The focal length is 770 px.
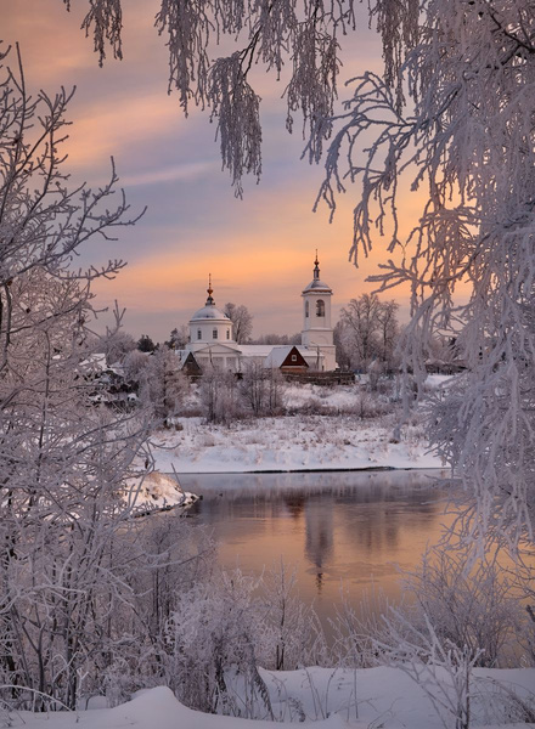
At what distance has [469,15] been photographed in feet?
13.9

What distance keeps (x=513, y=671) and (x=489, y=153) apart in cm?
351

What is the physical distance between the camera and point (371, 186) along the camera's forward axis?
4.31 metres

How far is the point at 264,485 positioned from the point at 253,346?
174 feet

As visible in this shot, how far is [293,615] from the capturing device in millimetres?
7590

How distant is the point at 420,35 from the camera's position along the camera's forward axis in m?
5.90

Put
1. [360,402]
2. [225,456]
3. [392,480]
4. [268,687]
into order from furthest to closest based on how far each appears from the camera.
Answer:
[360,402] > [225,456] > [392,480] > [268,687]

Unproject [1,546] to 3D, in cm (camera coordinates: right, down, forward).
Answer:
(-154, 106, 444)

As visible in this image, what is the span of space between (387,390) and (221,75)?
1598 inches

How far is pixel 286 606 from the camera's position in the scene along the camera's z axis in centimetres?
773

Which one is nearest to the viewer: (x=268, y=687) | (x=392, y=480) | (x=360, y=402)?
(x=268, y=687)

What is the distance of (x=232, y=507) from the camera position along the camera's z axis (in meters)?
19.5

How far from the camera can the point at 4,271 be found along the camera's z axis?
4.51 meters

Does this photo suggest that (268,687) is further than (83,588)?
Yes

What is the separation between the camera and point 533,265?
137 inches

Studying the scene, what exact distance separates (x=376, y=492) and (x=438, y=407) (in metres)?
16.5

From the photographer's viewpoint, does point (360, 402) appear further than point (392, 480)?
Yes

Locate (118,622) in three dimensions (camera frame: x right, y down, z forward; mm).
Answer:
(-1386, 2405, 7121)

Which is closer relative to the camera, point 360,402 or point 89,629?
point 89,629

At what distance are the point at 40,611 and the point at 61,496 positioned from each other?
2.39 feet

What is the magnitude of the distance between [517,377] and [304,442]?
27.5m

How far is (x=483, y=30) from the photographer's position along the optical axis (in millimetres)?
4109

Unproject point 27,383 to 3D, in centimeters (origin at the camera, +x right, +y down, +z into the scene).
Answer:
(-149, 12, 475)
